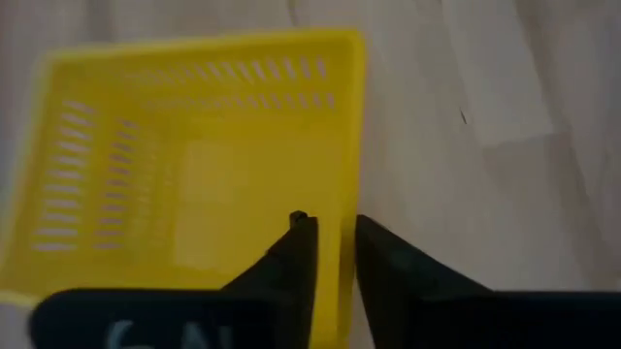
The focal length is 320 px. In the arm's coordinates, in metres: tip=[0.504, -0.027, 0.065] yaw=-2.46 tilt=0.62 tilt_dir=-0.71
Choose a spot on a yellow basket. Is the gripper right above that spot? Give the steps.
Yellow basket: pixel (195, 140)
Where the gripper would land: (345, 240)
Gap right in the image ≈ -0.079 m
Gap up in the image ≈ 0.054 m
Image right, in the arm's axes = (cos(yaw), sin(yaw)) = (cos(-2.46), sin(-2.46)) = (-0.777, -0.630)
Image up, in the arm's axes = (-sin(yaw), cos(yaw)) = (0.630, -0.777)
Move = gap right × image right + gap up × image up = -0.079 × (-0.777, -0.630) + 0.054 × (0.630, -0.777) = (0.095, 0.008) m
Target = tip + move = (0.504, -0.027) + (0.095, 0.008) = (0.599, -0.019) m
Distance to move = √(0.095² + 0.008²) = 0.095 m
Lined up (within 0.02 m)? 0.095 ≥ 0.02, so no
